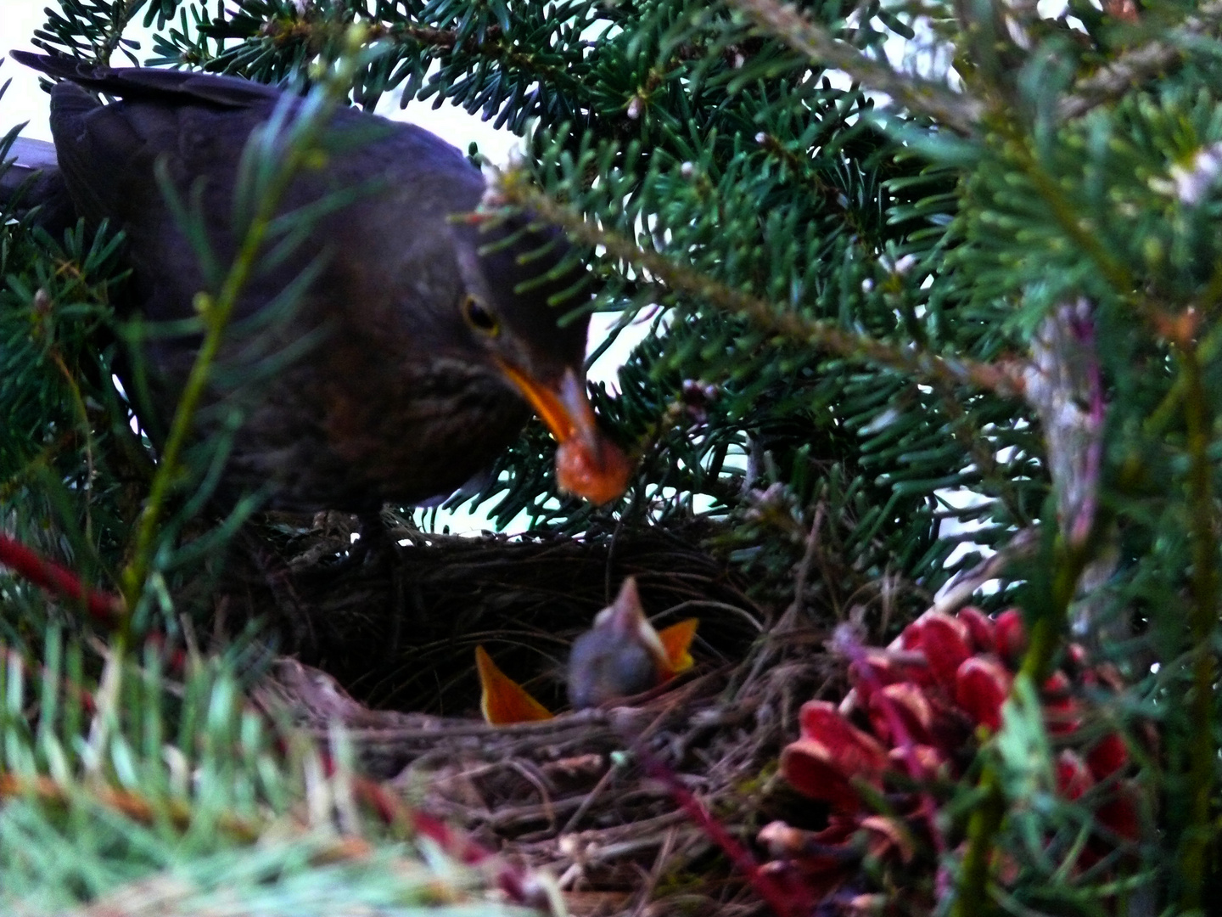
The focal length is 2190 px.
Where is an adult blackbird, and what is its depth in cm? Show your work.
Pixel: (364, 306)
Edges: (17, 56), (619, 492)
Size in the image = √((619 - 17)² + (492 - 56)²) = 743 px
True size ≈ 15.5 cm
Distance from the camera = focal length · true size / size in the image = 2190 · 15.5 / 743 = 45.7 cm
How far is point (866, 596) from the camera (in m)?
0.38
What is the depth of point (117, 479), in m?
0.42
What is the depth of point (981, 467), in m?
0.33
